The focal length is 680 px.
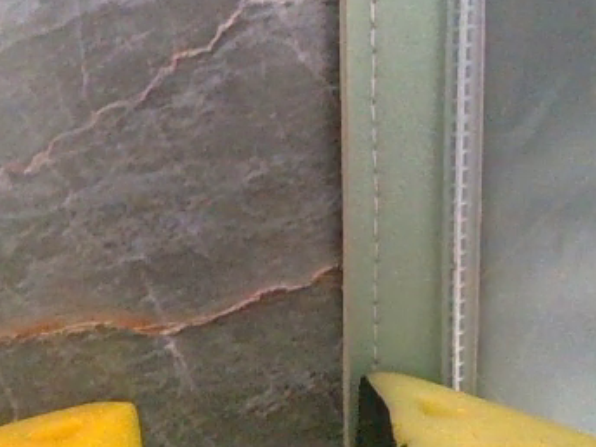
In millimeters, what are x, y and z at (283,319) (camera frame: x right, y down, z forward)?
(-2, 13, 94)

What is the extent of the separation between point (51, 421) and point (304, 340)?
0.113 ft

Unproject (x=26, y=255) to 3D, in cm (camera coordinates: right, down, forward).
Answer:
(-3.5, 0.4, 8.5)

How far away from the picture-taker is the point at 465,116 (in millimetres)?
89

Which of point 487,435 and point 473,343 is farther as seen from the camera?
point 473,343

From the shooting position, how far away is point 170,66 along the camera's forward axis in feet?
0.27

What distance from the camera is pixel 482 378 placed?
100 mm

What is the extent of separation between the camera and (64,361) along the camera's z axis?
0.09 meters

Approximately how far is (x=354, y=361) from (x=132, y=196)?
38 mm

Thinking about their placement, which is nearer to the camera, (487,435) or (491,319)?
(487,435)

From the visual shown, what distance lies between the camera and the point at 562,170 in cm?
9.3

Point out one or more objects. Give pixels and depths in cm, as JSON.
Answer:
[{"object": "table", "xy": [0, 87], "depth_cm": 7.9}]

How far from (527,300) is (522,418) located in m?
0.02

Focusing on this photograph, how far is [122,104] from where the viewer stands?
3.24 inches

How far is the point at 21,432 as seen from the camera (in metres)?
0.08

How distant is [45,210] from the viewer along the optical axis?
84 mm

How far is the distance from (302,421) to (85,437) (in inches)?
1.33
